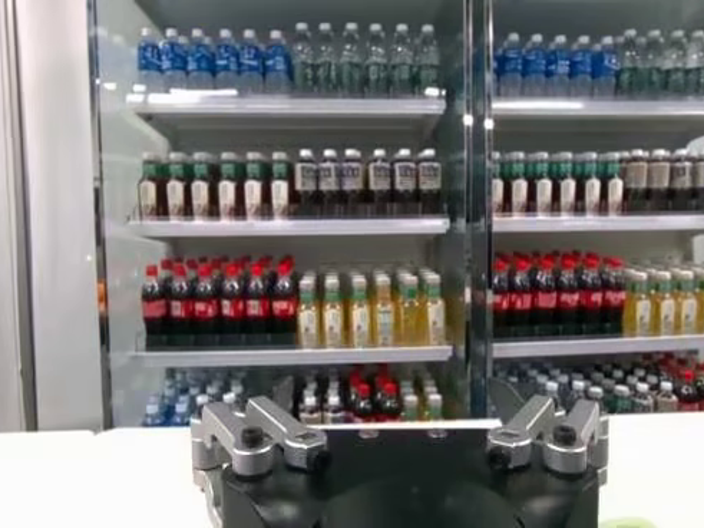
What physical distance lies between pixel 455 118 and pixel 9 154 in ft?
5.619

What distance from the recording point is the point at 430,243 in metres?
1.575

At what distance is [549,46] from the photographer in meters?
1.436

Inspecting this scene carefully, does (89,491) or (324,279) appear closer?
(89,491)

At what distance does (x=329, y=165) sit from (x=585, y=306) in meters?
0.850

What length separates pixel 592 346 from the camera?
1324mm

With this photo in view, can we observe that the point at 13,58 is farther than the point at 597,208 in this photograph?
Yes

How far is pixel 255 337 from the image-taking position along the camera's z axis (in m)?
1.332

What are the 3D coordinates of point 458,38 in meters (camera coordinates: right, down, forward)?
(0.288, -0.611, 1.278)

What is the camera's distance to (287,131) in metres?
1.554

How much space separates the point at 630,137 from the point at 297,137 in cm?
112.5

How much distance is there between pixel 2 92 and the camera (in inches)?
73.37

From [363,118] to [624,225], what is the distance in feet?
2.703

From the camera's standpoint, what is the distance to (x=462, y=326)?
1.258m

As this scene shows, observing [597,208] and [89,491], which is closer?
[89,491]

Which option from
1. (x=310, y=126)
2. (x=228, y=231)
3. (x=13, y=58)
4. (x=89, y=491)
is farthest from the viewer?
(x=13, y=58)

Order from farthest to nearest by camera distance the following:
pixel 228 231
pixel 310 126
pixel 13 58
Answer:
pixel 13 58
pixel 310 126
pixel 228 231

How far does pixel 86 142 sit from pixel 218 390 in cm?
119.8

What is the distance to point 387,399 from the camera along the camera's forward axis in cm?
132.3

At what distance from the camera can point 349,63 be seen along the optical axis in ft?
4.592

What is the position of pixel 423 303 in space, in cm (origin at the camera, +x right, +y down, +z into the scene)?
(20.6, 11.3, 135.3)

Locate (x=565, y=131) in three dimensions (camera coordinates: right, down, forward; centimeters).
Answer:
(70.5, -43.6, 154.0)

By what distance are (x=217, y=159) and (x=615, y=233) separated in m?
1.373
